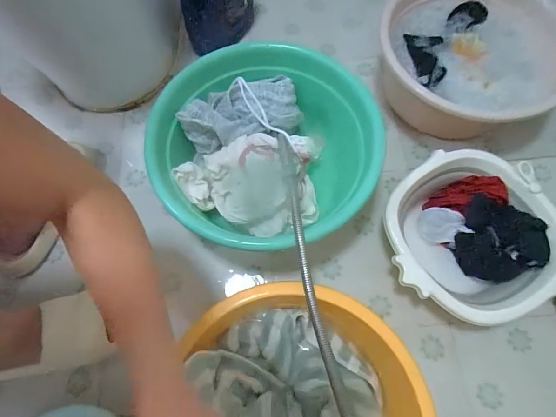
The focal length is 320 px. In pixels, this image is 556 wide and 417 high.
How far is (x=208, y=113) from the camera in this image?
584 millimetres

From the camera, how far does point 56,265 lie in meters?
0.598

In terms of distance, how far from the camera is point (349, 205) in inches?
19.50

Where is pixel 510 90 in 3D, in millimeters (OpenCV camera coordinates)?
(414, -209, 583)

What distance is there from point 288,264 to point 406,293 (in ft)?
0.704

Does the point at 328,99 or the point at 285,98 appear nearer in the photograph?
the point at 285,98

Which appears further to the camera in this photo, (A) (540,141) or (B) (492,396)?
(A) (540,141)

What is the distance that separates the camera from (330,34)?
1.059m

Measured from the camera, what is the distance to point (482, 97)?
23.16 inches

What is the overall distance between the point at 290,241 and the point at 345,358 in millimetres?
192

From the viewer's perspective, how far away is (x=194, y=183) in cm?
56.4

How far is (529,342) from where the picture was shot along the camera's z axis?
548mm

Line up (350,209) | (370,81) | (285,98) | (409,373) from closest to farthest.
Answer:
(409,373)
(350,209)
(285,98)
(370,81)

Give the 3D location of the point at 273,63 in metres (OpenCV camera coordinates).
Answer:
(-0.009, -0.273, 0.603)

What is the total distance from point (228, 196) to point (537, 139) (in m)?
0.632

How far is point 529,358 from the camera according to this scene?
540mm

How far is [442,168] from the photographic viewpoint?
0.576m

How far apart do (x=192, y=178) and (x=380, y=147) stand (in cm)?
31.7

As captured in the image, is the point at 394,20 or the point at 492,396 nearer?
the point at 492,396

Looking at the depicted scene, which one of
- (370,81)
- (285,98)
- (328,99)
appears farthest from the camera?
(370,81)

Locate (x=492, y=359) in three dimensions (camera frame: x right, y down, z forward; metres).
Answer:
(0.354, 0.250, 0.540)

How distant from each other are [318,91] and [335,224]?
292 millimetres

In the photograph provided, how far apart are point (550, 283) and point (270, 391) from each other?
0.449m
